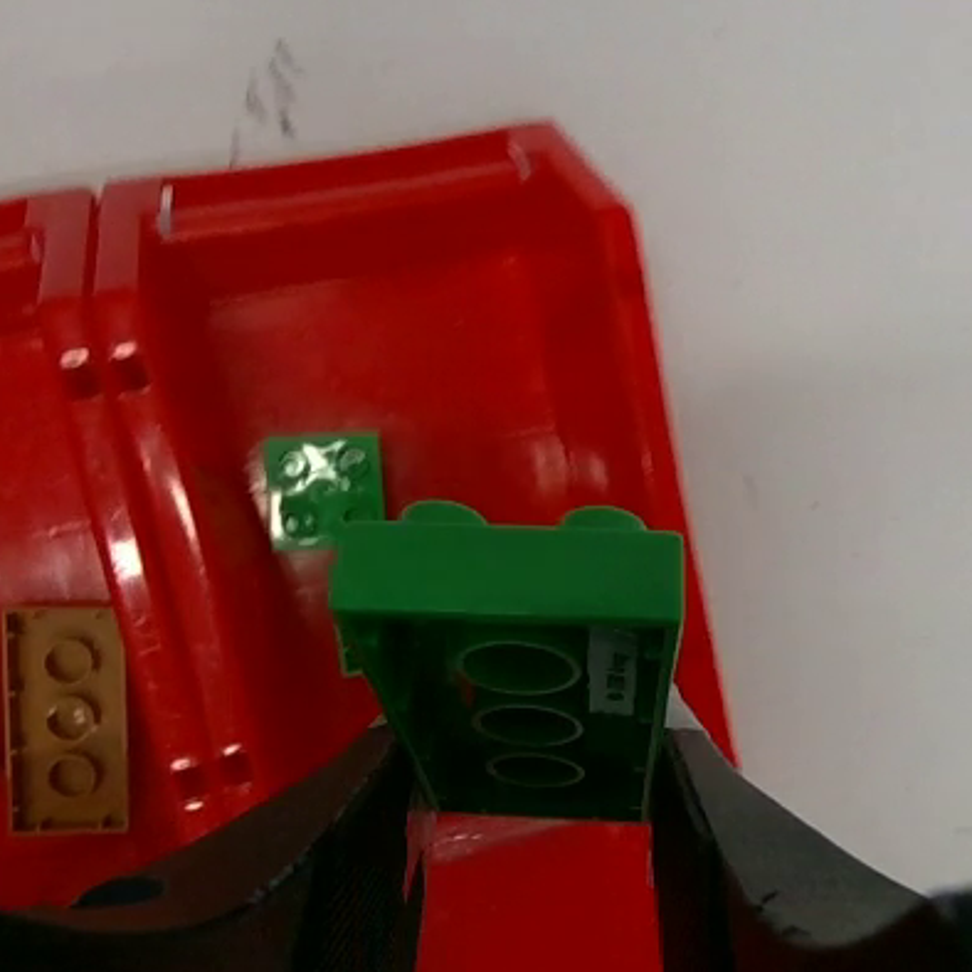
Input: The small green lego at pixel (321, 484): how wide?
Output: 3.2 centimetres.
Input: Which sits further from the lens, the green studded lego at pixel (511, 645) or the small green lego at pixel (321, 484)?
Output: The small green lego.
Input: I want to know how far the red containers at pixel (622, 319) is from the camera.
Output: 22.8 centimetres.
